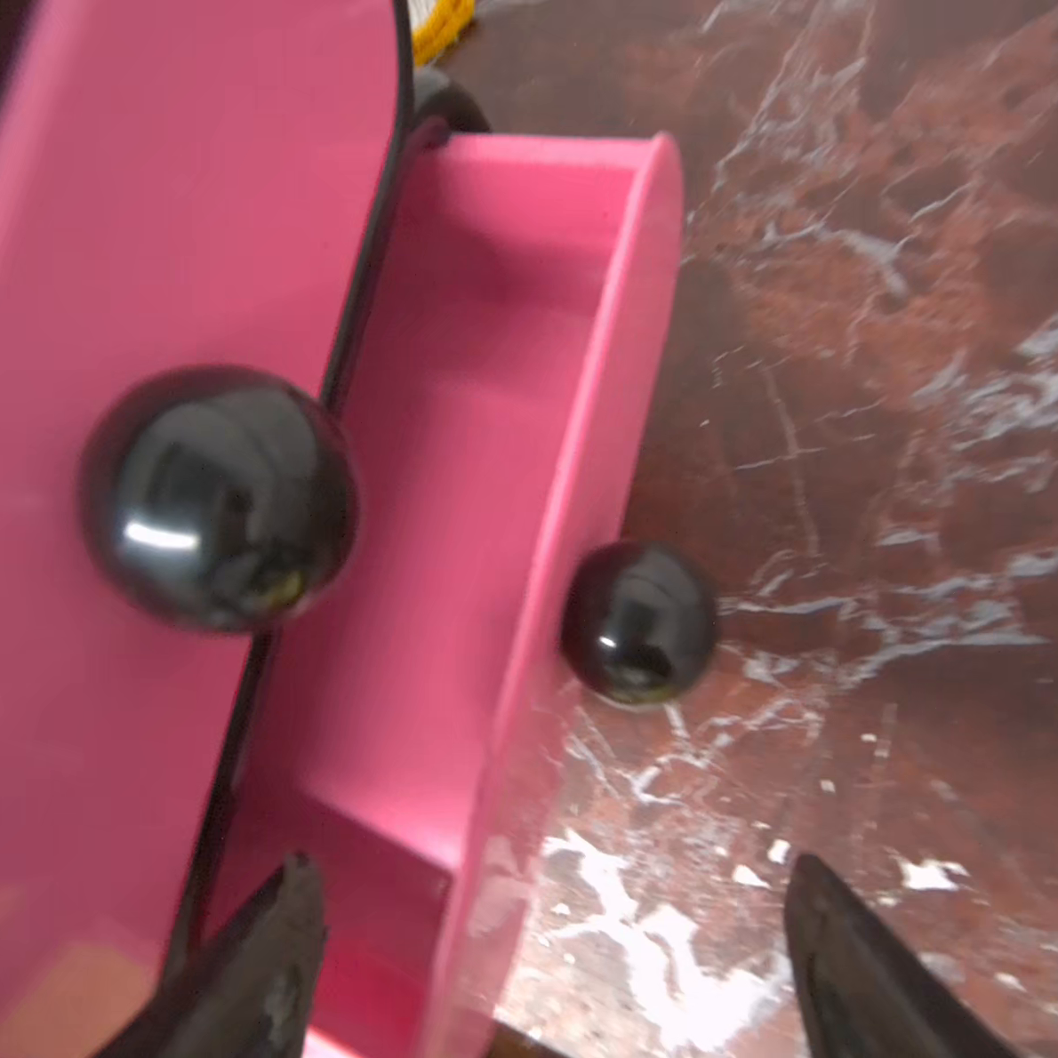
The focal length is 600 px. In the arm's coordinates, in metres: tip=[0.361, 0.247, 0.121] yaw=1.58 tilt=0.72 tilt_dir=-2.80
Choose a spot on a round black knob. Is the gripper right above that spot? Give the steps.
Round black knob: at (640, 602)
Where the gripper would land: (641, 773)
Offset right in the picture ~ 0.014 m
Offset up in the picture ~ 0.041 m
Picture right, in the arm's axes = (cos(yaw), sin(yaw)) = (cos(1.58), sin(1.58)) = (-0.009, 1.000)
Picture up, in the arm's axes = (-sin(yaw), cos(yaw)) = (-1.000, -0.009)
Move = offset right * picture right + offset up * picture up = 0.014 * (-0.009, 1.000) + 0.041 * (-1.000, -0.009) = (-0.041, 0.014) m
Target = tip + move = (0.361, 0.247) + (-0.041, 0.014) = (0.320, 0.261) m
Distance to move = sqrt((-0.041)**2 + 0.014**2) = 0.043 m
Lined up (within 0.02 m)? 0.043 >= 0.02, so no
